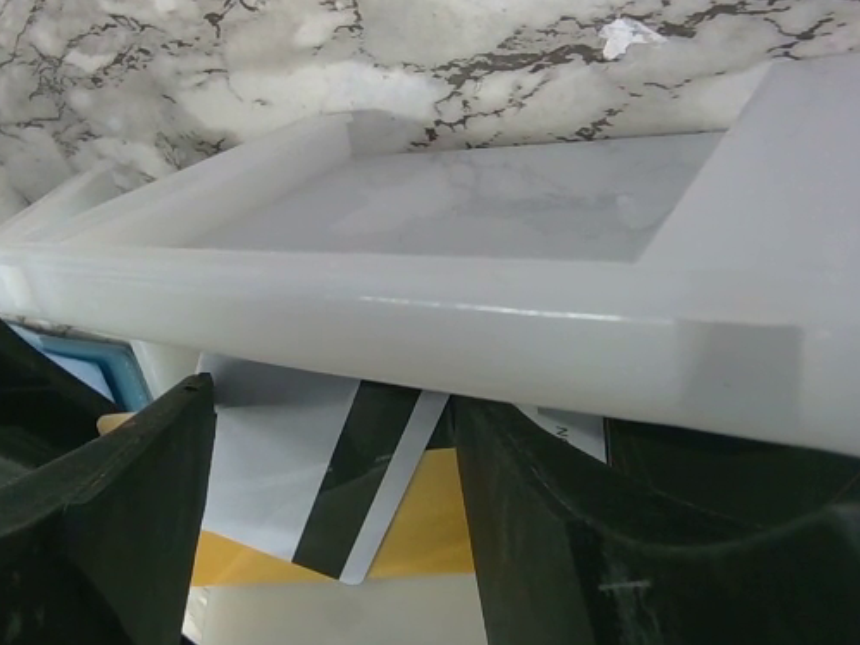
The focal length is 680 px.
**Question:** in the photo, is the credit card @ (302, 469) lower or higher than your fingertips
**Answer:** lower

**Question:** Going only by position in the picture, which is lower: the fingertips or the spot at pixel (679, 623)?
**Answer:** the spot at pixel (679, 623)

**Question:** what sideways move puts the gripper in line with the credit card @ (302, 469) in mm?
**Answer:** left: 7 millimeters

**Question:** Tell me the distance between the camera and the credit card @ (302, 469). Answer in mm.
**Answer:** about 156 millimeters

